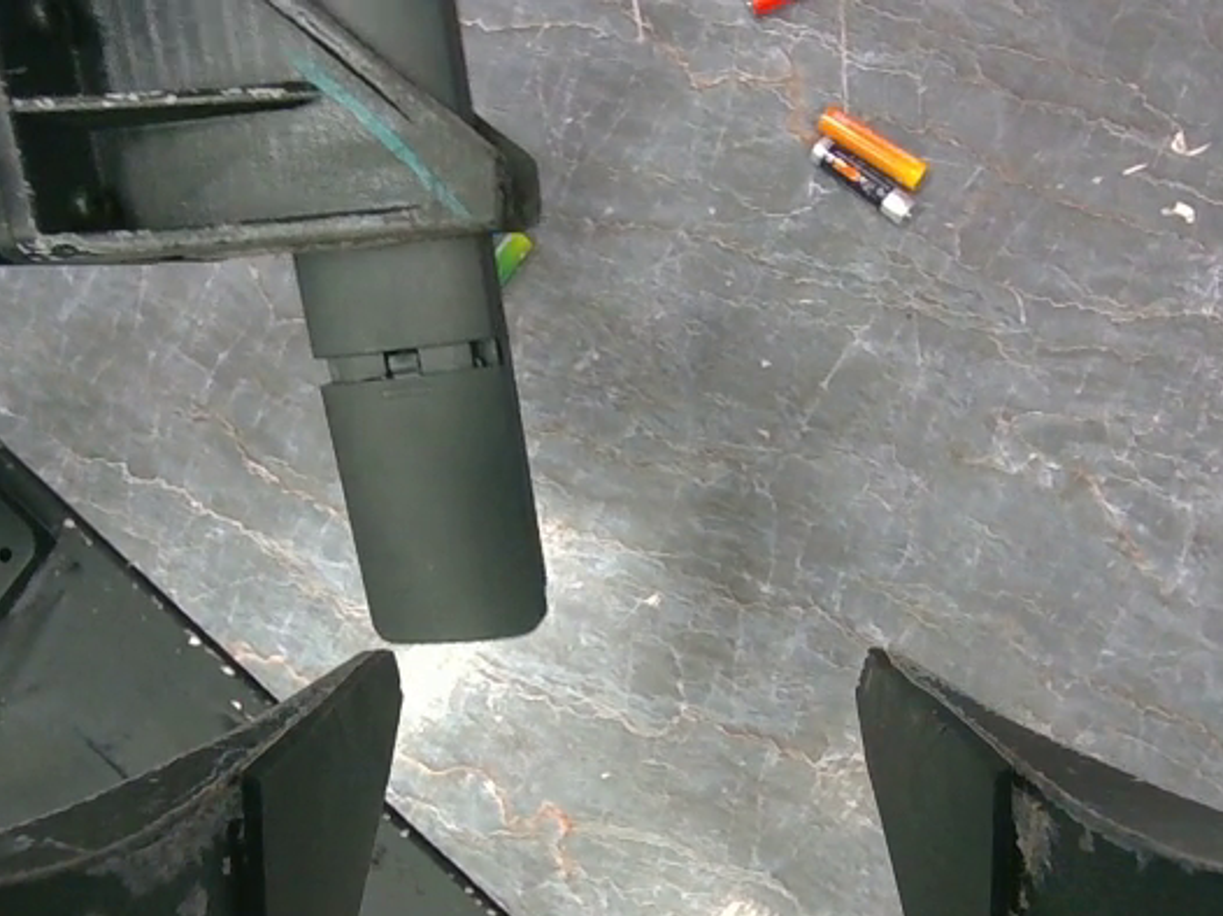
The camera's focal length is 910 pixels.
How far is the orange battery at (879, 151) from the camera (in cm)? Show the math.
True size ~ 4.3 cm
Edges: (822, 114), (921, 179)
Apparent size = sqrt((921 - 822)**2 + (179 - 114)**2) = 118 px
Depth = focal length * true size / apparent size = 910 * 4.3 / 118 = 33.2 cm
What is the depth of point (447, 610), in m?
0.188
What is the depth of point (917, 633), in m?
0.322
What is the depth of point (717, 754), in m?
0.329
